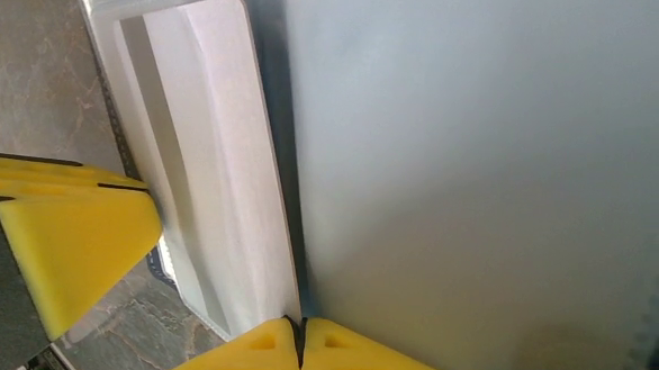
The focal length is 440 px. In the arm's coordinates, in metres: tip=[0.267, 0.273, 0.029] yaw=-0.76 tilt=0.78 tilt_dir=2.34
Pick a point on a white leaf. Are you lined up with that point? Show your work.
White leaf: pixel (204, 134)
Spot straight below the gripper: (326, 325)
Offset right in the image ~ -0.030 m
Offset up in the image ~ 0.039 m
Image right, in the arm's axes = (cos(yaw), sin(yaw)) = (cos(-0.76), sin(-0.76)) = (0.725, -0.689)
Image up, in the arm's axes = (-sin(yaw), cos(yaw)) = (0.689, 0.725)
Move = offset right * image right + offset up * image up = -0.030 * (0.725, -0.689) + 0.039 * (0.689, 0.725) = (0.005, 0.049) m
Target = tip + move = (0.267, 0.273) + (0.005, 0.049) = (0.272, 0.322) m
Distance to move = sqrt(0.005**2 + 0.049**2) = 0.049 m
Lined up (within 0.02 m)? 0.049 >= 0.02, so no
